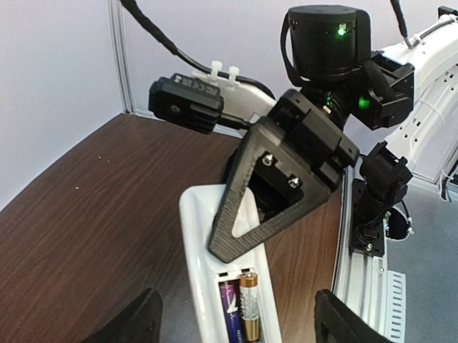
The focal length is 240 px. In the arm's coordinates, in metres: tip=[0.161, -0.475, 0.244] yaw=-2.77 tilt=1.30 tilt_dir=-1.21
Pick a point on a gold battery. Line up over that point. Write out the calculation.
Gold battery: at (248, 280)
Spot straight below the gripper: (234, 327)
Offset right in the image ≈ 0.007 m
Offset up in the image ≈ 0.021 m
Image right, in the arm's axes = (cos(yaw), sin(yaw)) = (cos(-2.77), sin(-2.77)) = (-0.932, -0.363)
Image up, in the arm's axes = (-sin(yaw), cos(yaw)) = (0.363, -0.932)
Move = offset right × image right + offset up × image up = 0.007 × (-0.932, -0.363) + 0.021 × (0.363, -0.932) = (0.001, -0.022) m
Goal = tip + move = (0.161, -0.475) + (0.001, -0.022) = (0.162, -0.497) m
Length of the move = √(0.001² + (-0.022)²) = 0.022 m
Already lined up (within 0.02 m)? 0.022 ≥ 0.02, so no
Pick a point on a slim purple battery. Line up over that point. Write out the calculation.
Slim purple battery: at (227, 291)
Spot straight below the gripper: (234, 327)
Offset right in the image ≈ -0.004 m
Offset up in the image ≈ 0.019 m
Image right, in the arm's axes = (cos(yaw), sin(yaw)) = (cos(-2.77), sin(-2.77)) = (-0.932, -0.363)
Image up, in the arm's axes = (-sin(yaw), cos(yaw)) = (0.363, -0.932)
Move = offset right × image right + offset up × image up = -0.004 × (-0.932, -0.363) + 0.019 × (0.363, -0.932) = (0.011, -0.016) m
Goal = tip + move = (0.161, -0.475) + (0.011, -0.016) = (0.172, -0.491) m
Length of the move = √(0.011² + (-0.016)²) = 0.019 m
Already lined up (within 0.02 m)? 0.019 < 0.02, so yes
